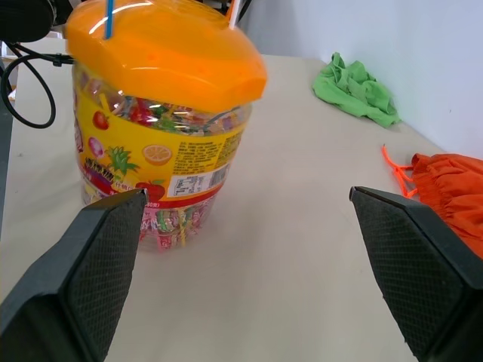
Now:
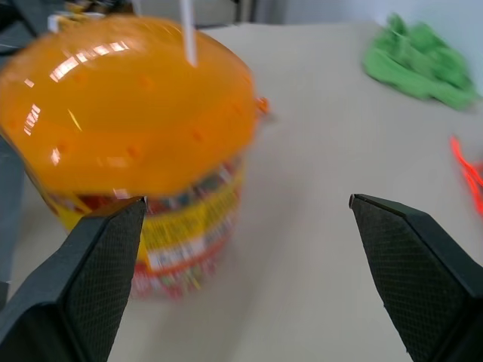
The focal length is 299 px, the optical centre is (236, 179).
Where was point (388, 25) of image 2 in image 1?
[331, 61]
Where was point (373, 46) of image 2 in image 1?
[320, 75]
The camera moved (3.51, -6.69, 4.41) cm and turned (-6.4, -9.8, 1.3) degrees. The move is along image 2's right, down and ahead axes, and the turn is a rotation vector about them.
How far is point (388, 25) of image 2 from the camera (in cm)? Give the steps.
Same point in image 1: (331, 61)
Lens distortion: small
With the camera's turn undone = (331, 61) rotated by (6.4, 9.8, -1.3) degrees = (395, 6)
Parallax in y = 6 - 25 = -19 px
Pixels from centre = 6 - 179 = -173 px
Depth = (focal length * move down - pixels from centre * move ahead) / parallax = (299 * (-6.69) - (-173) * 4.41) / (-19) = (-2000.31 - (-762.93)) / (-19) = -1237.38 / (-19) = 65.1 cm
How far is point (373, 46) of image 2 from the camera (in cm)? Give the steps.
Same point in image 1: (320, 75)
Lens distortion: small
With the camera's turn undone = (320, 75) rotated by (6.4, 9.8, -1.3) degrees = (381, 24)
Parallax in y = 24 - 46 = -22 px
Pixels from centre = 24 - 179 = -155 px
Depth = (focal length * move down - pixels from centre * move ahead) / parallax = (299 * (-6.69) - (-155) * 4.41) / (-22) = (-2000.31 - (-683.55)) / (-22) = -1316.76 / (-22) = 59.9 cm
